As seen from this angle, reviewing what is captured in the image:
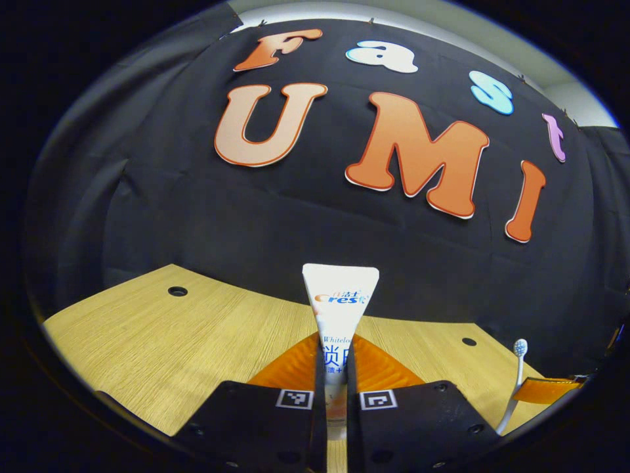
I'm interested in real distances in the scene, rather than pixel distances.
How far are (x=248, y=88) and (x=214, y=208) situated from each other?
0.417 m

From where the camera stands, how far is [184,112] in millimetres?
471

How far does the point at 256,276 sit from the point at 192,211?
298 millimetres

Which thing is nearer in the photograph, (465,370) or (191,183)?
(465,370)

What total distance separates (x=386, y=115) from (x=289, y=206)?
1.207ft

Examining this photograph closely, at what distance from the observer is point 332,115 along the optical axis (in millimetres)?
446

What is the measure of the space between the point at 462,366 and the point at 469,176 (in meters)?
0.578

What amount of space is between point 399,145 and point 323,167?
20.2 cm

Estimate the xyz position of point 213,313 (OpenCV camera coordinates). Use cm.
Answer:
(-25.0, 20.8, 43.7)

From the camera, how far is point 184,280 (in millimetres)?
543

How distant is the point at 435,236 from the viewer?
505 mm

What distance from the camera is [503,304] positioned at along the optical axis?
1.758 ft

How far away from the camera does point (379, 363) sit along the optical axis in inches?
3.15

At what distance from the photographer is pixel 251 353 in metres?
0.335

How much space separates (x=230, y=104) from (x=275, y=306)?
26.89 inches

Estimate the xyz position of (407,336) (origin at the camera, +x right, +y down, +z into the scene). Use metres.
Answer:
(0.258, 0.322, 0.488)

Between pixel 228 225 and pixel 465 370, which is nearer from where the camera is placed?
pixel 465 370

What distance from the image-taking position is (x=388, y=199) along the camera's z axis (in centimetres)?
49.1

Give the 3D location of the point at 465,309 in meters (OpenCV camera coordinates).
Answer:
(0.528, 0.292, 0.559)

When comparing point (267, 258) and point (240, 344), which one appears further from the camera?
point (267, 258)

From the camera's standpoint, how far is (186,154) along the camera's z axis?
0.510m
